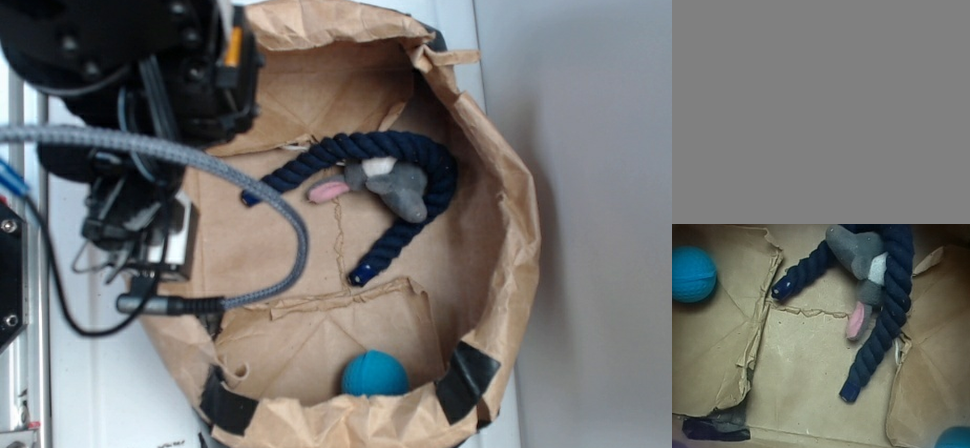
How far apart are the round teal ball @ (688, 273) and the brown paper bag @ (822, 402) in real space, point to point?
A: 44.6 cm B: 19.8 cm C: 13.1 cm D: 29.7 cm
C
Along the viewing direction, how far away is the brown paper bag @ (822, 402)?
A: 9.3 cm B: 6.0 cm C: 22.5 cm D: 14.5 cm
C
Would you say the round teal ball @ (688, 273) sits under 26 cm away from the camera?
A: Yes B: No
A
Estimate how far from the lens pixel (771, 382) is.
A: 22.6 cm B: 12.0 cm C: 6.3 cm
A
How far away from the viewer does pixel (785, 258) sit?
A: 24.0 cm B: 14.1 cm
A
